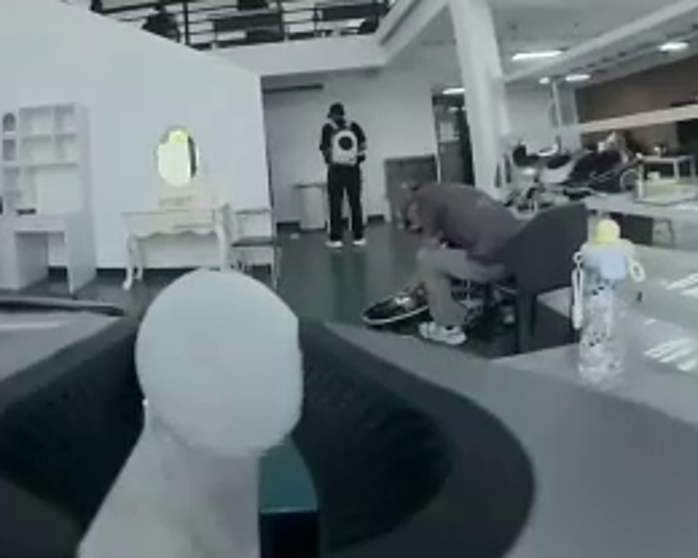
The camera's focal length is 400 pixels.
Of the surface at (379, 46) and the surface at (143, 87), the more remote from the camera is the surface at (379, 46).
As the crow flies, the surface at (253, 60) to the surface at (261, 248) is 2.77 meters.
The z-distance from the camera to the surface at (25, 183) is 3.32 meters.
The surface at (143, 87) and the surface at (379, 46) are 3.35 meters apart.
